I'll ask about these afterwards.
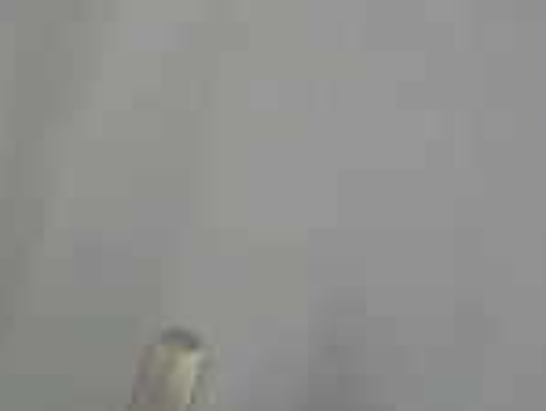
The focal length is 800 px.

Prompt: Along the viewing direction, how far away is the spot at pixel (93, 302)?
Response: Roughly 0.192 m.

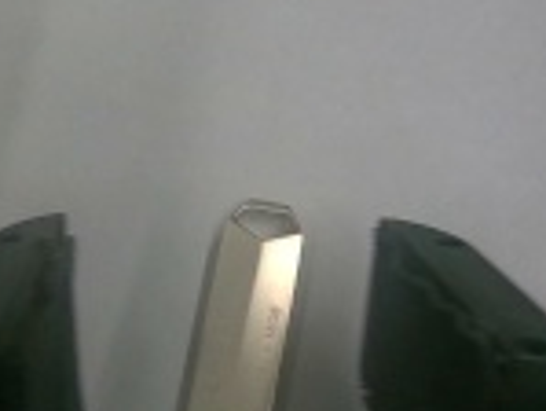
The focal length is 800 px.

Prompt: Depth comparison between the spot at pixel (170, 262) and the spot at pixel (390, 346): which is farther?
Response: The spot at pixel (170, 262).

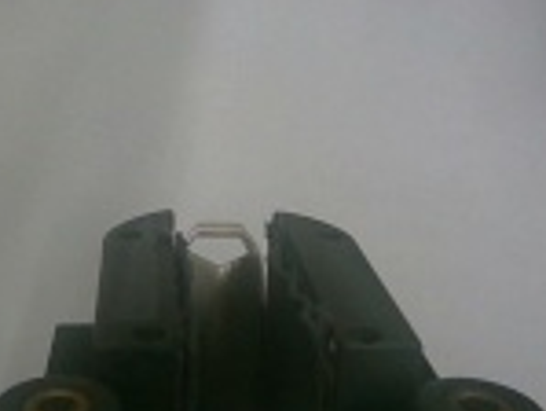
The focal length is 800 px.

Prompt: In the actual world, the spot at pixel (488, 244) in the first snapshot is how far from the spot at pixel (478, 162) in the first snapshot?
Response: Roughly 0.023 m.

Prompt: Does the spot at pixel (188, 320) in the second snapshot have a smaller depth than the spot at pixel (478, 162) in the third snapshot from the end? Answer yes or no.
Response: Yes.

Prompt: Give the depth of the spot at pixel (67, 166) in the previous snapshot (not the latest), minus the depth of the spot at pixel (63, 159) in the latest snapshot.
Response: -0.118 m.

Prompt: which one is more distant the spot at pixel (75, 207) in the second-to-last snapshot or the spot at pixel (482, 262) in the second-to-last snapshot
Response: The spot at pixel (75, 207) in the second-to-last snapshot.

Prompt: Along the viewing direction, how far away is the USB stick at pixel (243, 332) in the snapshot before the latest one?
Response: Roughly 0.118 m.

